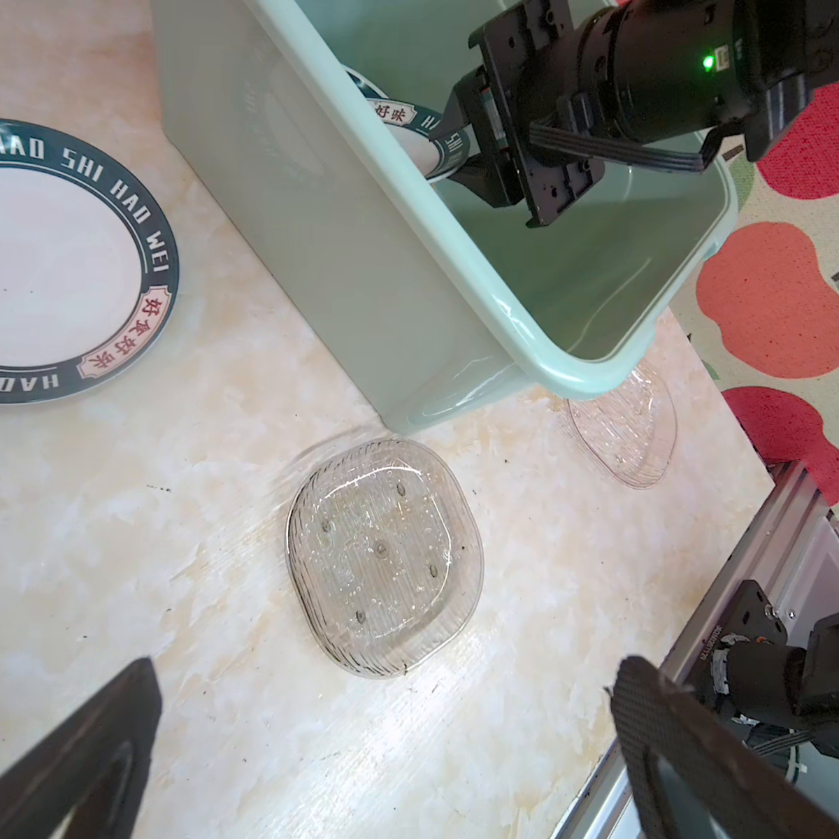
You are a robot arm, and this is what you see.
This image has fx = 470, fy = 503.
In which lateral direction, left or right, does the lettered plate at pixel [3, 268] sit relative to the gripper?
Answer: left
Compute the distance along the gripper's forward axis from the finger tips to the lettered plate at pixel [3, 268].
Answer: 25 centimetres
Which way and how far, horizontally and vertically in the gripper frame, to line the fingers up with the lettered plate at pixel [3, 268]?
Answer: left: 24 centimetres / up: 3 centimetres
